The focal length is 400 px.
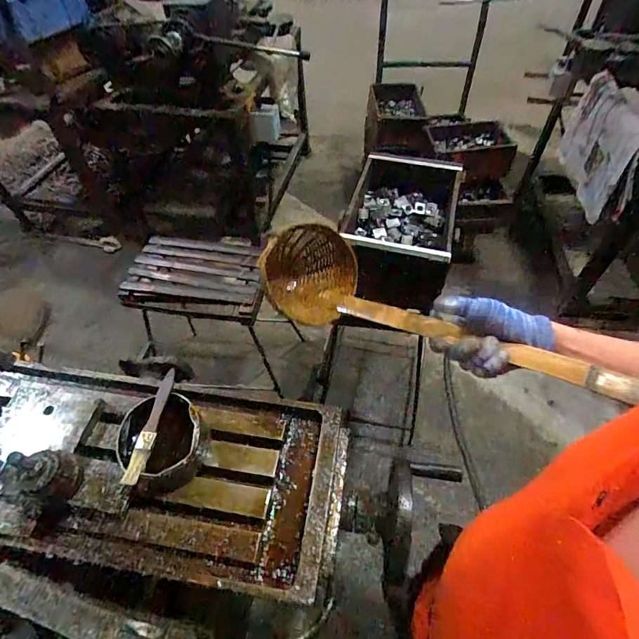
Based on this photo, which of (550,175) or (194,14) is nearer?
(194,14)

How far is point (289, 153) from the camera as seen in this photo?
7.442ft

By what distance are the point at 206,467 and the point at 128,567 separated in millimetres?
135

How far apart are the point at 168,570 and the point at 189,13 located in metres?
1.533

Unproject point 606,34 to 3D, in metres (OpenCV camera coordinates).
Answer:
(1.075, -1.067, 1.484)

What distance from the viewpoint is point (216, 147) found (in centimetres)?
184.7

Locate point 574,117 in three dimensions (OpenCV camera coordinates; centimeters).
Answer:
(119.4, -94.7, 185.6)

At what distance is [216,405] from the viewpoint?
59.1 centimetres

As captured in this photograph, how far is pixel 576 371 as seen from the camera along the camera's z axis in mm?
411

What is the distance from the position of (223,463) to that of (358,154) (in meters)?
2.376

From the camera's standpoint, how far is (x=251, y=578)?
1.522 ft

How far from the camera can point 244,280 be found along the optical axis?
112.4cm

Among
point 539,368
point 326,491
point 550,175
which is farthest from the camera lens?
point 550,175

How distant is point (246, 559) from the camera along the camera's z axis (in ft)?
1.566

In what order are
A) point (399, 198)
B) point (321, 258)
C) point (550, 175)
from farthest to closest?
point (550, 175)
point (399, 198)
point (321, 258)

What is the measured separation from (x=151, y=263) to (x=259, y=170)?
102.8cm

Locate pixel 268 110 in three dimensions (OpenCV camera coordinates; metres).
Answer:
(-0.215, -0.882, 1.671)

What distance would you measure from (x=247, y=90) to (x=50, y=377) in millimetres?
1531

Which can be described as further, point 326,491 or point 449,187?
point 449,187

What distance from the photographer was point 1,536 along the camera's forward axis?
474 mm

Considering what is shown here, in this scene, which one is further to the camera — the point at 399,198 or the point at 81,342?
the point at 81,342

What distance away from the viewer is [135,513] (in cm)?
49.1

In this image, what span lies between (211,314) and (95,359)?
1218 millimetres
